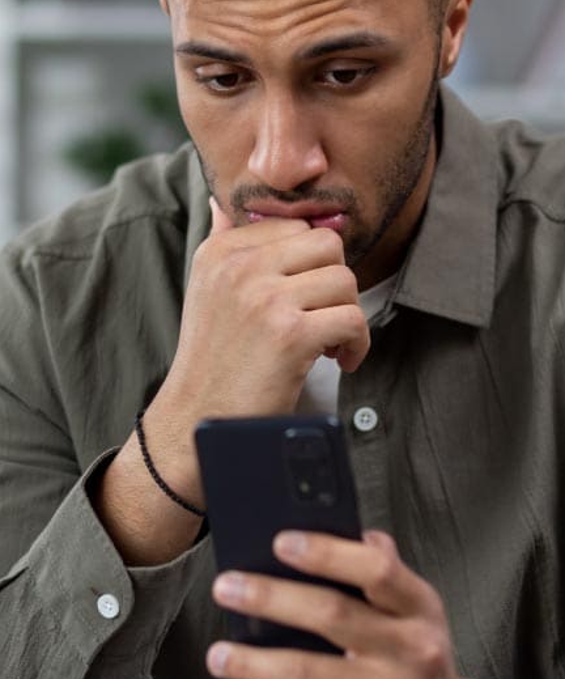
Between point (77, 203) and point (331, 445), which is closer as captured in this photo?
point (331, 445)

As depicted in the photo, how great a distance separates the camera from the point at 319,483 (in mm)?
870

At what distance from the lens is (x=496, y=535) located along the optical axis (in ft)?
4.34

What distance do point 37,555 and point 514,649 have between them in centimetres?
37

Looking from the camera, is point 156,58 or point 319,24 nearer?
point 319,24

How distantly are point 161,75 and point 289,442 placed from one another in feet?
7.52

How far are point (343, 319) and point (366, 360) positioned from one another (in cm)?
20

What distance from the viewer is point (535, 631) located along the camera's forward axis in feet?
4.34

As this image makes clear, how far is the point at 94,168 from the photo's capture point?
2.89 meters

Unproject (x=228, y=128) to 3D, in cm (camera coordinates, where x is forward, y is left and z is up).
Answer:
(127, 4, 15)

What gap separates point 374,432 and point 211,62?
31cm

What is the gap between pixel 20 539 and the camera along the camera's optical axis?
135 cm

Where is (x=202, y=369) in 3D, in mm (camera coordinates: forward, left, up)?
(1153, 53, -20)

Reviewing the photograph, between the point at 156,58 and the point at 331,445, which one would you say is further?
the point at 156,58

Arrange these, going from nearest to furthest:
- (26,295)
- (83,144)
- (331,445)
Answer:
(331,445), (26,295), (83,144)

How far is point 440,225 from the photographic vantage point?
137 centimetres

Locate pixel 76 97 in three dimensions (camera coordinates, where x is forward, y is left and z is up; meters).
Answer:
(3.07, 0.37, 0.43)

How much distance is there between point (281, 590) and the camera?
87 centimetres

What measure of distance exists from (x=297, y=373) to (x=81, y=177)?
1.93 m

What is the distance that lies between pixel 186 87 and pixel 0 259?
26 centimetres

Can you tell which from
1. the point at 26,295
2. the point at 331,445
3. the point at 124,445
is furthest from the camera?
the point at 26,295

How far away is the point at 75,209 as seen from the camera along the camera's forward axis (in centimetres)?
149

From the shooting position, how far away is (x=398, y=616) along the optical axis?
89cm
